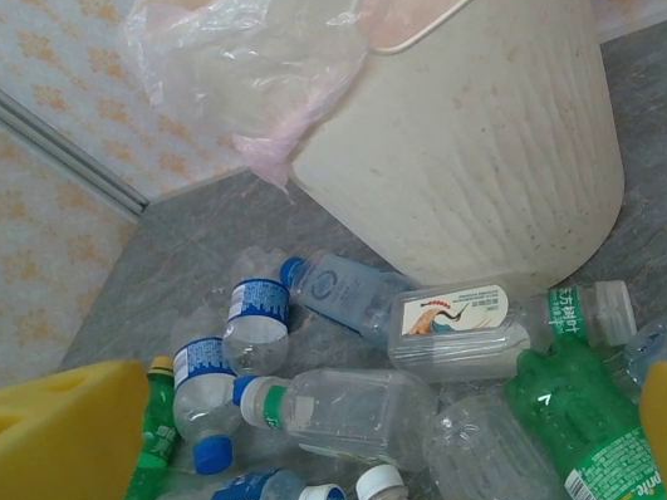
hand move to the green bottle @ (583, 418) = Right by 100mm, down by 146mm, forward by 115mm
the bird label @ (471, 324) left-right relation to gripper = Right
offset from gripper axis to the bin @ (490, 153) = Right by 52mm, down by 22mm
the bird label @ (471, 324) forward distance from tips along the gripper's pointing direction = 188mm
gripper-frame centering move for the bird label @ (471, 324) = Right by 51mm, down by 143mm
